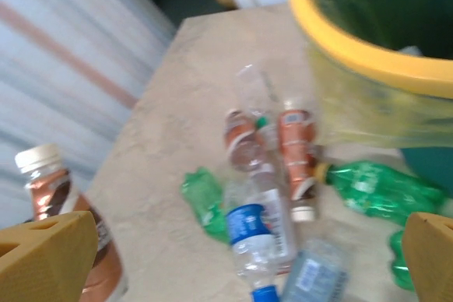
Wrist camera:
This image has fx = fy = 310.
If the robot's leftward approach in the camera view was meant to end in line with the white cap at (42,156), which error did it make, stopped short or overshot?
Stopped short.
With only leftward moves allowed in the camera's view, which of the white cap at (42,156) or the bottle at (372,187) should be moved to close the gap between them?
The bottle.
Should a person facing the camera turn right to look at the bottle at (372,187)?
No.
